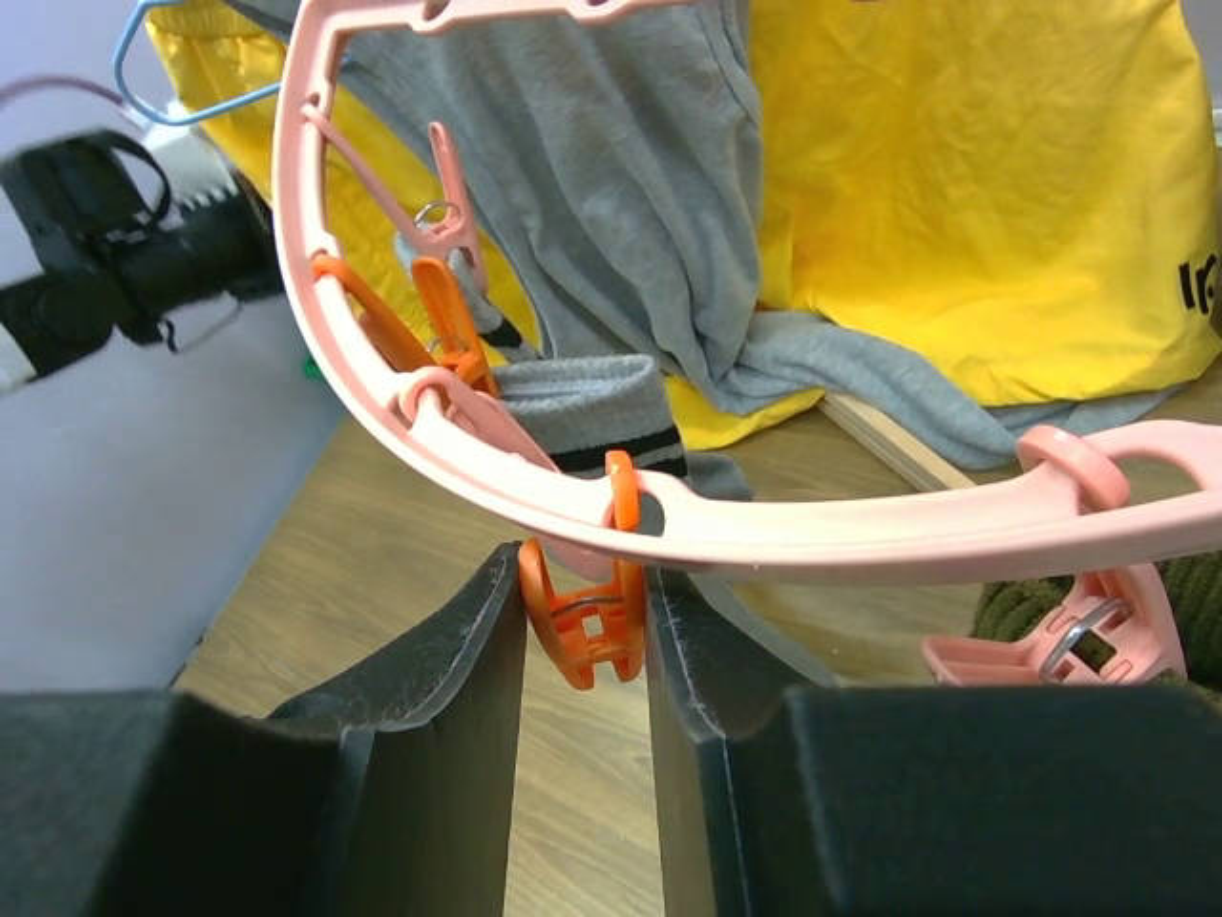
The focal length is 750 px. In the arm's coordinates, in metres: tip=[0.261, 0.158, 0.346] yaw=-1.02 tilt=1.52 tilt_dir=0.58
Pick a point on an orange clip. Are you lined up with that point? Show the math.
Orange clip: at (596, 616)
Spot straight below the gripper: (585, 561)
Gap right in the picture ≈ 0.004 m
Gap up in the picture ≈ -0.014 m
Picture right, in the arm's axes = (cos(yaw), sin(yaw)) = (cos(-1.02), sin(-1.02)) = (0.523, -0.852)
Picture up, in the arm's axes = (-sin(yaw), cos(yaw)) = (0.852, 0.523)
Move = gap right × picture right + gap up × picture up = 0.004 × (0.523, -0.852) + (-0.014) × (0.852, 0.523) = (-0.010, -0.011) m
Goal = tip + move = (0.261, 0.158) + (-0.010, -0.011) = (0.251, 0.147) m
Length of the move = √((-0.010)² + (-0.011)²) = 0.015 m
Lined up (within 0.02 m)? 0.015 < 0.02, so yes
